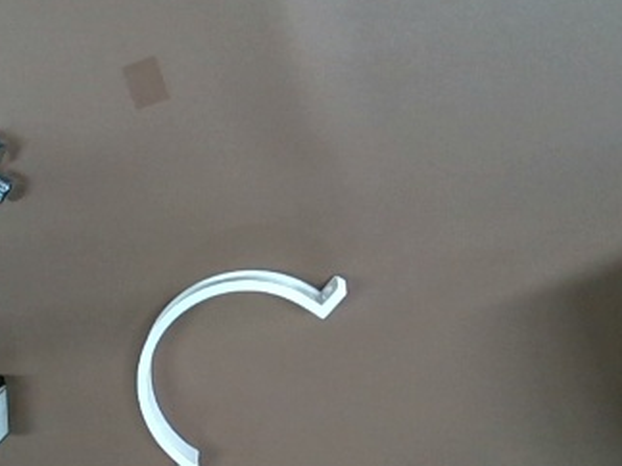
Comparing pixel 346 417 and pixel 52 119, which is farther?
pixel 346 417

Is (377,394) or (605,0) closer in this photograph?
(605,0)

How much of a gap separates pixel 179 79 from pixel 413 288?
219 mm

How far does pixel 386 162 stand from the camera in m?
0.521

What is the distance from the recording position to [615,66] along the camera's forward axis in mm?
521

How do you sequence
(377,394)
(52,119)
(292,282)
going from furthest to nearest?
1. (377,394)
2. (292,282)
3. (52,119)

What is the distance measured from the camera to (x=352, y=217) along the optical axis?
20.76 inches

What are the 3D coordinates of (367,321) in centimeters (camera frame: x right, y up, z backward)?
(3.9, -6.4, -54.6)

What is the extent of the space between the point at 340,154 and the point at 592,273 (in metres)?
0.198

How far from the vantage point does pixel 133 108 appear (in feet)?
1.622

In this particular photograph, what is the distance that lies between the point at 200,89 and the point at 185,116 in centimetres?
2.1

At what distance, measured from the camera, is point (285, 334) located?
1.781 ft

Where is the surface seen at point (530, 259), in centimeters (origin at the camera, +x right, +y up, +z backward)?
(15.1, -1.9, -54.7)

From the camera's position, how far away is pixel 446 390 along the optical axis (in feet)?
1.854

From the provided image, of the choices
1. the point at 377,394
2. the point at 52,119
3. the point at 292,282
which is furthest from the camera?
the point at 377,394

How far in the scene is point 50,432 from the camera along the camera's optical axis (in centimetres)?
54.3

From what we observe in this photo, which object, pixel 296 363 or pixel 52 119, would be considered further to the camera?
pixel 296 363

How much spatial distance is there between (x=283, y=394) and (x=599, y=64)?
1.021ft

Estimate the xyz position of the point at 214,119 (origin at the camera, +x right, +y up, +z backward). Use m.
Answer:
(-0.066, 0.076, -0.502)

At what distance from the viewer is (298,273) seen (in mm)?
532

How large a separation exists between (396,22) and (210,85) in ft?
0.418

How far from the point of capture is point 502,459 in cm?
58.3

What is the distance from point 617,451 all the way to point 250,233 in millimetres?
324
